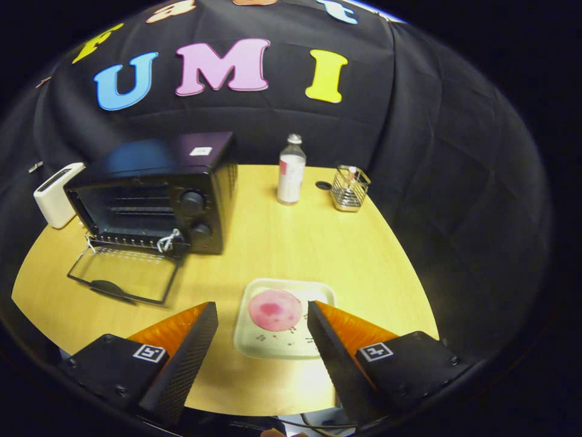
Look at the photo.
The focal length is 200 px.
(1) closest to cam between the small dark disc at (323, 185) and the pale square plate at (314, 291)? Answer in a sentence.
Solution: The closer one is the pale square plate.
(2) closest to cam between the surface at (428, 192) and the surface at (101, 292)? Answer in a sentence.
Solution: The closer one is the surface at (101, 292).
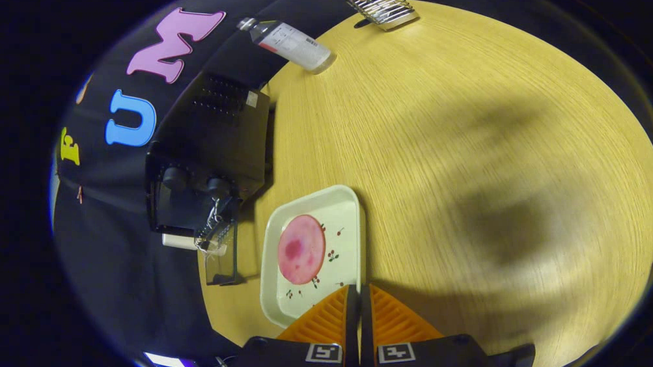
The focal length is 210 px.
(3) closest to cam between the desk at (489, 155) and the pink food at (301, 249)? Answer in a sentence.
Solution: The closer one is the desk.
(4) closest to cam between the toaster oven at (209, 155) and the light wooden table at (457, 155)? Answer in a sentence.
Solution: The closer one is the light wooden table.
